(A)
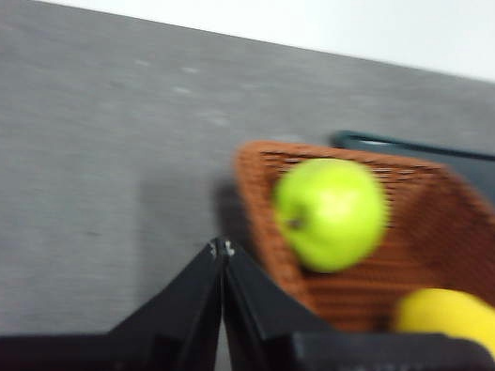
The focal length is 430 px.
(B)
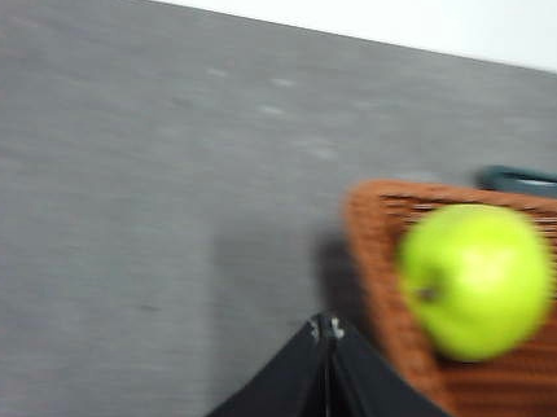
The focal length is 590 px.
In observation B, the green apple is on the right.
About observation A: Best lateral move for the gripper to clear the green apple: left.
